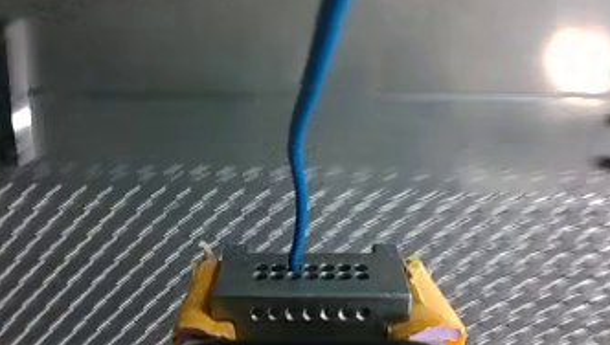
A string stretched from the point at 59,112 to the point at 171,109 would measure 8.3 centimeters.
The point at 138,329 sits 43.9 centimeters from the camera.
The distance from the point at 447,235 to the point at 226,171 is 16.8 centimeters.
